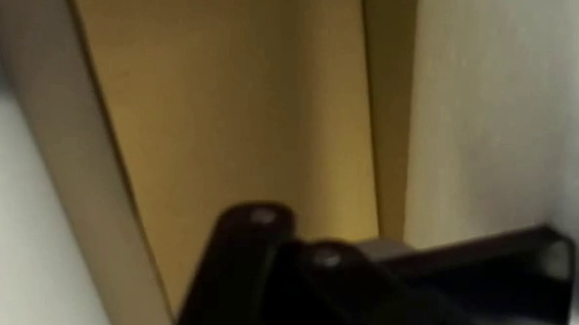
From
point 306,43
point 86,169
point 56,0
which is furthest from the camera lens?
point 306,43

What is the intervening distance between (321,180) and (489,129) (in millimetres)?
134

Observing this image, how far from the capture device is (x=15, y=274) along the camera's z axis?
19.6 centimetres

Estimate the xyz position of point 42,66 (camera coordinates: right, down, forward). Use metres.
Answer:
(-0.051, -0.020, 0.160)

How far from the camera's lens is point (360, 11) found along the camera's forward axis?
250 millimetres

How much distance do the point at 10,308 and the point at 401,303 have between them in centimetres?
12.8

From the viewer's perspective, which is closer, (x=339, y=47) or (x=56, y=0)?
(x=56, y=0)

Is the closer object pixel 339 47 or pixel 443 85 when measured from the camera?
pixel 443 85

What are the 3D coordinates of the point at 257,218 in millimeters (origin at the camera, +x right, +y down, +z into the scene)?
(-5, 10, 131)

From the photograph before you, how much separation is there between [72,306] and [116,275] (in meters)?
0.023

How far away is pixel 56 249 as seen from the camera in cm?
20.1

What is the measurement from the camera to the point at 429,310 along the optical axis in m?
0.101

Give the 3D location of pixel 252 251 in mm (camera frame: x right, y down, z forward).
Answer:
(-6, 14, 121)

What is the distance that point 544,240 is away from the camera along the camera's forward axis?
4.66 inches

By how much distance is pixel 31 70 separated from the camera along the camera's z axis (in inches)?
6.50

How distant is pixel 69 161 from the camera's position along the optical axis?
0.581 ft

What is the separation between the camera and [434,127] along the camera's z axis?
16.1cm

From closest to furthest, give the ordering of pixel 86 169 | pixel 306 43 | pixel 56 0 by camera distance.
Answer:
pixel 56 0 < pixel 86 169 < pixel 306 43

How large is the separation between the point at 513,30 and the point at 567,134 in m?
0.021

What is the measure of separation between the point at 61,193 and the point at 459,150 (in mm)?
102

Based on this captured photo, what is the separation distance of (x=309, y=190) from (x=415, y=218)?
3.61 inches

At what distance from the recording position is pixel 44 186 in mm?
192

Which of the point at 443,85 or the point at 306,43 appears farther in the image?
the point at 306,43
